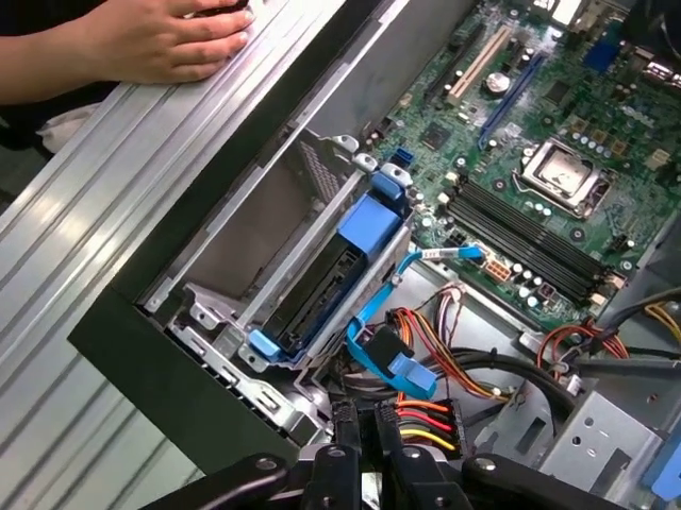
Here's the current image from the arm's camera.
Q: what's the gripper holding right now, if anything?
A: nothing, it looks empty
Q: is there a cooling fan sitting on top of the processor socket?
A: no, the socket area is uncovered.
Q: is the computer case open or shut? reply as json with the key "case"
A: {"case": "open"}
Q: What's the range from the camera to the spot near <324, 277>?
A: 22.6 cm
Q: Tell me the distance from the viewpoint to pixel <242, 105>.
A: 43.3 cm
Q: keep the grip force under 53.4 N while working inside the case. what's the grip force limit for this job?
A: the grip force has to stay under 53.4 N.
